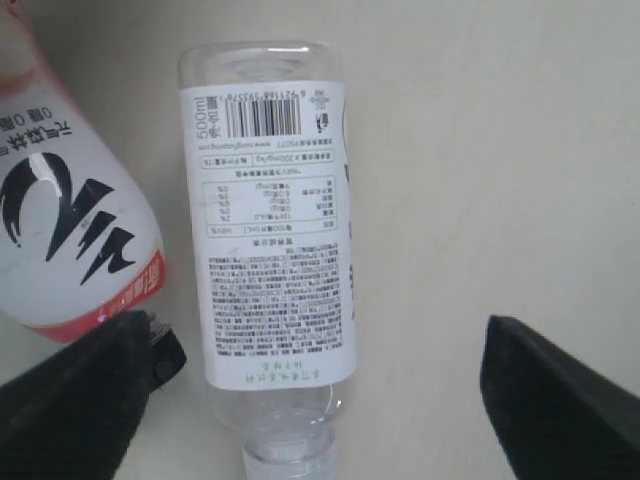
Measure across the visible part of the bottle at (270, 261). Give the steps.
True span ≈ 5.7 cm
Edge pixels: (195, 265), (351, 257)
Span in the image = sqrt((351 - 195)^2 + (265 - 257)^2) = 156 px
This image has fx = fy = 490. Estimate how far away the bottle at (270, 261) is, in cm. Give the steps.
Distance = focal length * true span / span in the image = 490 * 5.7 / 156 = 17.9 cm
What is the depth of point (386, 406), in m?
0.250
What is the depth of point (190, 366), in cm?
24.7
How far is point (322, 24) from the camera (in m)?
0.223
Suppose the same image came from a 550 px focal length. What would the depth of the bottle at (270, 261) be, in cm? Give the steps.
Distance = focal length * true span / span in the image = 550 * 5.7 / 156 = 20.1 cm
